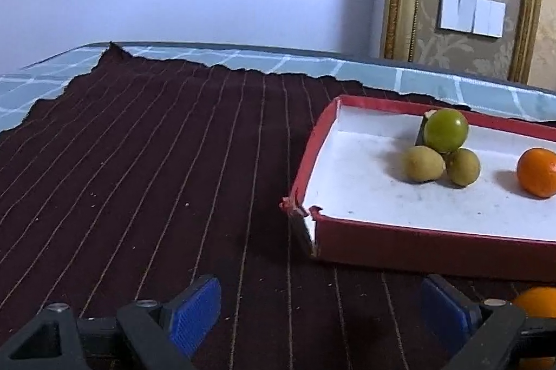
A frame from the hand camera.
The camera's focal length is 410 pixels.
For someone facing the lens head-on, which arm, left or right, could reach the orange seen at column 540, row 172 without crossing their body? left
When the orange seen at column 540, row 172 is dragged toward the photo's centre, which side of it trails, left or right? right
